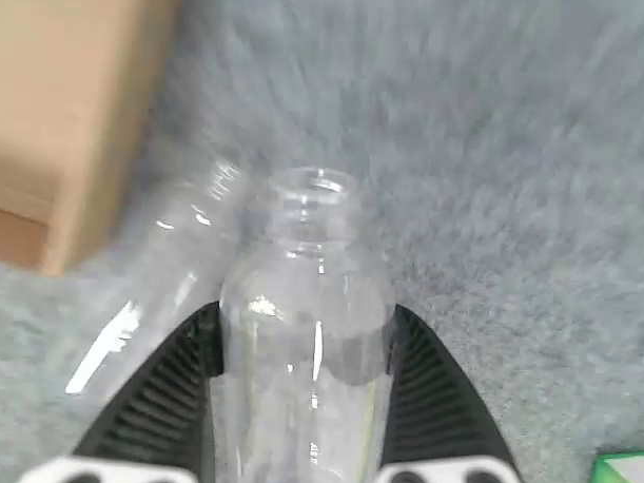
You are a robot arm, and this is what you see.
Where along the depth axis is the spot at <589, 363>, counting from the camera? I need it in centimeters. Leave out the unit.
25.1
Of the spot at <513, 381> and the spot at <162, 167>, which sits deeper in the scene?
spot at <513, 381>
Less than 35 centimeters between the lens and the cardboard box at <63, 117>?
yes
